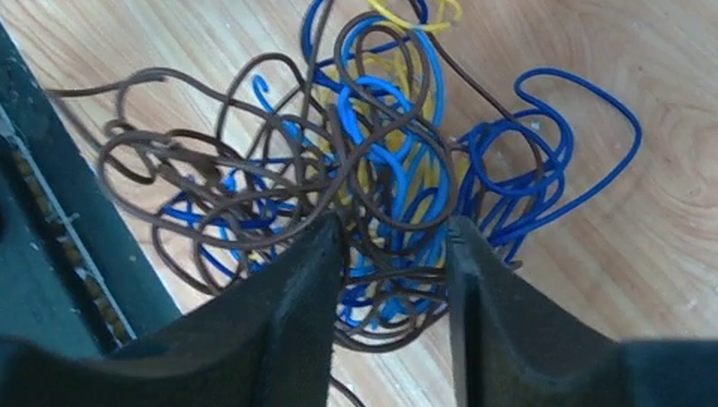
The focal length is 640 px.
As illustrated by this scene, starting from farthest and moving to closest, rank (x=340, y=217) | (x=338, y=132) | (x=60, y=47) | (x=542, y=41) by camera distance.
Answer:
(x=60, y=47) > (x=542, y=41) > (x=338, y=132) > (x=340, y=217)

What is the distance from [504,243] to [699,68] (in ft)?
0.244

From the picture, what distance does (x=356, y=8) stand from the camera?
0.219 metres

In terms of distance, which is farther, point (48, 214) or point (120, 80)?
point (48, 214)

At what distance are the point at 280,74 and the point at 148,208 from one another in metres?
0.075

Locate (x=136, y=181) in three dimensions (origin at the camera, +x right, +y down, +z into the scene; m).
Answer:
(-0.084, -0.009, 0.254)

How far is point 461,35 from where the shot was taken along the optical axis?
202 mm

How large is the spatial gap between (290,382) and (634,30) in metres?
0.146

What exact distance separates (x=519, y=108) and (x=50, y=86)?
20.3 centimetres

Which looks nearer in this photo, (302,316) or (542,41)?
(302,316)

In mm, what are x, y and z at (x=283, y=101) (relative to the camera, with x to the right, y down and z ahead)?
(-26, -36, 228)

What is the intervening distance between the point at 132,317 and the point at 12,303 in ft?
0.181

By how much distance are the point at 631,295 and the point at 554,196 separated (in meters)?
0.035

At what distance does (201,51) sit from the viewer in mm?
248

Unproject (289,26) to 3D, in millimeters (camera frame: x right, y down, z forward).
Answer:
(-25, -64, 231)

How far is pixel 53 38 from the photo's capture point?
285 millimetres

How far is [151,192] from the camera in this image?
0.256 m

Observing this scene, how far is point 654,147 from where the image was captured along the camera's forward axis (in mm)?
175

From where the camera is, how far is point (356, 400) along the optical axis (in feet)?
0.698

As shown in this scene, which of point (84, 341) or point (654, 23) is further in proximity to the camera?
point (84, 341)

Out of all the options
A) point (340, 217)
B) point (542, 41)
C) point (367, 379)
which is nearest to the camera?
point (340, 217)

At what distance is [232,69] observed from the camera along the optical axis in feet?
0.793

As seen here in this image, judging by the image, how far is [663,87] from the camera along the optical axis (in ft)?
0.570
